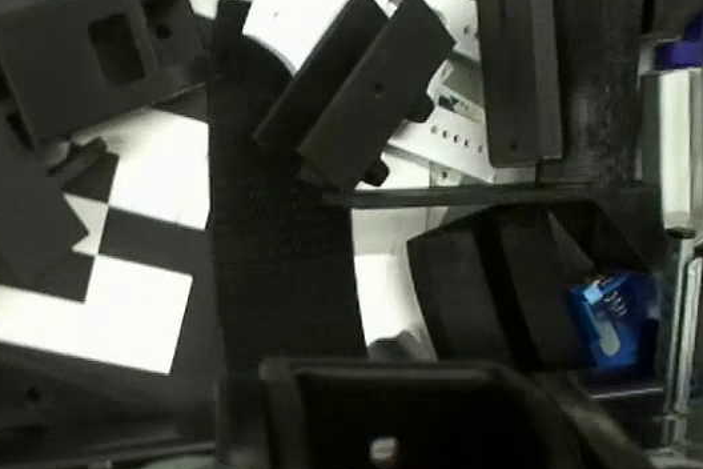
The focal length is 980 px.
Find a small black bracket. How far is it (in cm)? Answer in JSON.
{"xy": [354, 89], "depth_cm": 36.9}
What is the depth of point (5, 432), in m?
0.388
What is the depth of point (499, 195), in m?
0.404
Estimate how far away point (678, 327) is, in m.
0.432
